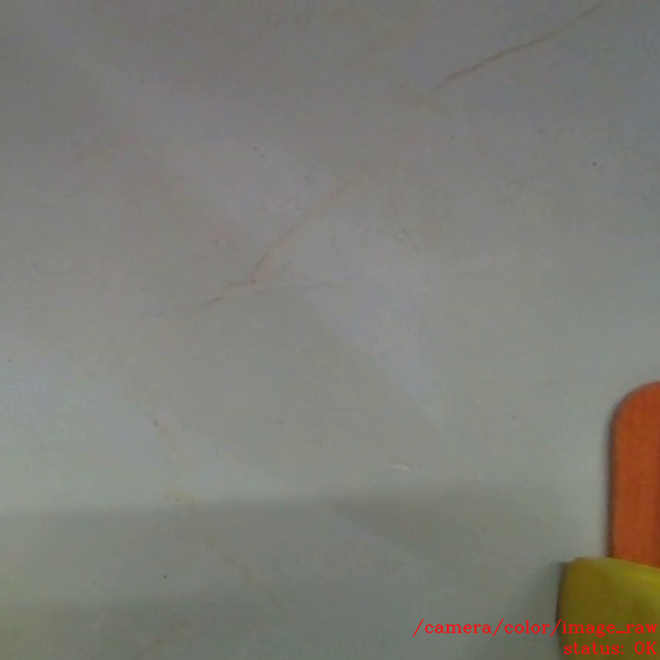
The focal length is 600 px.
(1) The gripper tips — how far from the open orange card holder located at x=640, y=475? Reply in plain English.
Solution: The fingertips are 6.1cm from the open orange card holder located at x=640, y=475.
